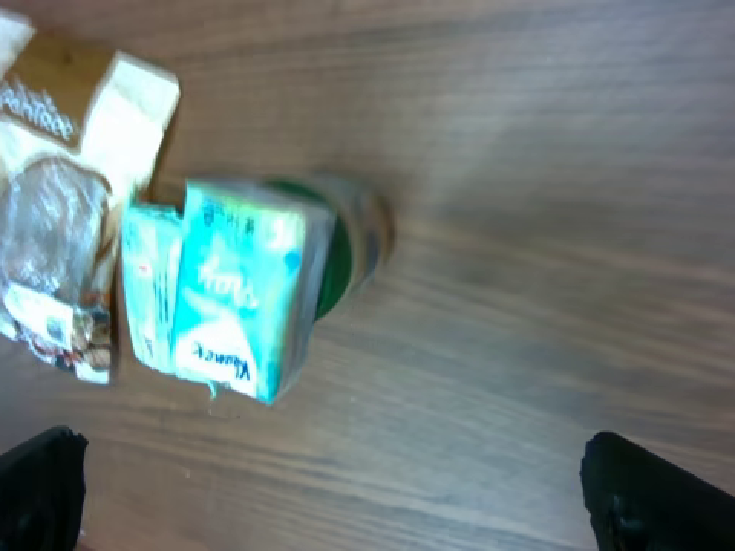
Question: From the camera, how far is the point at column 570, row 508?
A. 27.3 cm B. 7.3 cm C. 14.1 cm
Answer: A

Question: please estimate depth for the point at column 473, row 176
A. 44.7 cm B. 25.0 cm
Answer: B

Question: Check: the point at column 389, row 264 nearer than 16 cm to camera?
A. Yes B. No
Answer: B

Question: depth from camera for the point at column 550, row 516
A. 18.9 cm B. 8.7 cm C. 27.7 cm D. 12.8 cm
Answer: C

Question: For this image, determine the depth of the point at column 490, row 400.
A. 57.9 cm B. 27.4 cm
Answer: B

